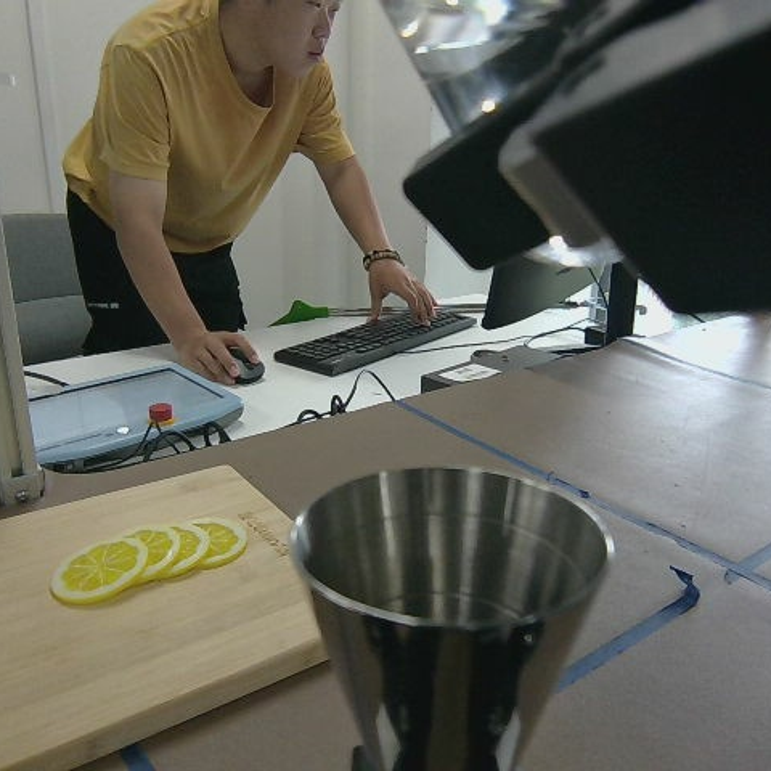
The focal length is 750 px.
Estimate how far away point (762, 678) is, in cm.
41.8
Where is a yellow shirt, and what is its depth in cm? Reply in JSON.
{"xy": [174, 119], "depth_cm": 134.7}
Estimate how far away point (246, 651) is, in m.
0.405
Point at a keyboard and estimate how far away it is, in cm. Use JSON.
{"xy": [331, 354], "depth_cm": 126.8}
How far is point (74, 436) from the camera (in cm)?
89.8
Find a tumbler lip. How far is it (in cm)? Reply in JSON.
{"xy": [338, 598], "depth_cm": 12.3}
